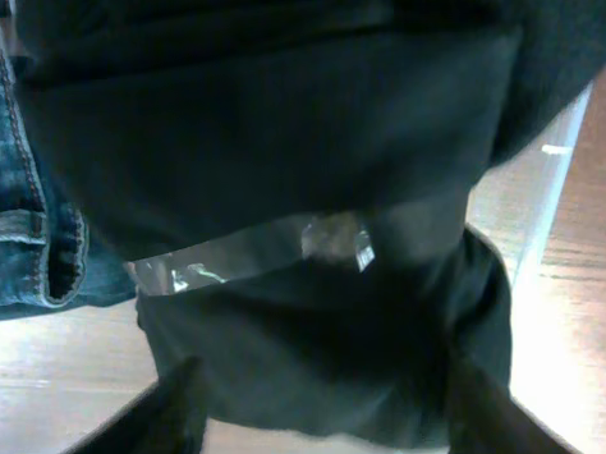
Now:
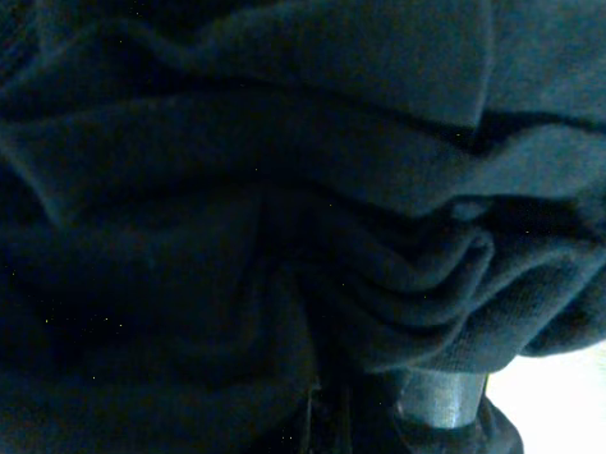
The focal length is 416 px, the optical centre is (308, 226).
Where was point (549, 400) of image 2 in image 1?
[528, 253]
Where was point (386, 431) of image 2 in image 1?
on the gripper
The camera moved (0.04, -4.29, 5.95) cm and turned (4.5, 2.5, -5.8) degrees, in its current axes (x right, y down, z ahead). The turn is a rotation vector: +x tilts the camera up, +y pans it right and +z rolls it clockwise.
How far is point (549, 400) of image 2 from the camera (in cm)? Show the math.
Match in image 1: (528, 253)
Lens distortion: small
Corrected for the turn = (528, 253) rotated by (-4.5, -2.5, 5.8) degrees = (502, 306)
Parallax in y = 306 - 400 = -94 px
Pixels from centre = 306 - 226 = 80 px
Depth = (focal length * move down - pixels from centre * move ahead) / parallax = (416 * (-4.29) - 80 * 5.95) / (-94) = (-1784.64 - 476) / (-94) = -2260.64 / (-94) = 24.0 cm
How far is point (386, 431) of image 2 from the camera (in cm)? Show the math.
Match in image 1: it moves with the camera, so can't triangulate
Estimated depth: about 6.2 cm
